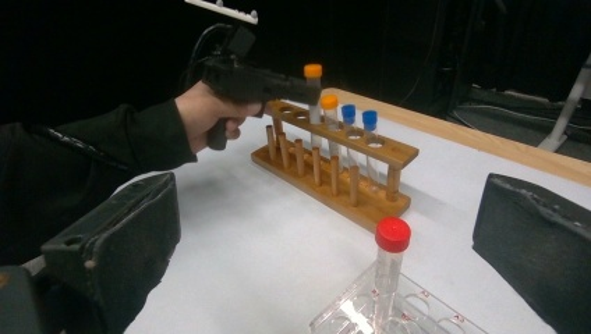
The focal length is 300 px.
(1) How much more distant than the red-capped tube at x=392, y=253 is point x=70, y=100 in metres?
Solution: 0.752 m.
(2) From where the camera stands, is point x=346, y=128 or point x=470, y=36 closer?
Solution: Going with point x=346, y=128.
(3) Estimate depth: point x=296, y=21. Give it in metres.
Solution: Maybe 1.464 m.
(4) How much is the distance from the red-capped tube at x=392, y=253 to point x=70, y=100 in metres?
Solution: My estimate is 1.102 m.
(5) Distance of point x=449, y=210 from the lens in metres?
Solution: It's about 0.368 m away.
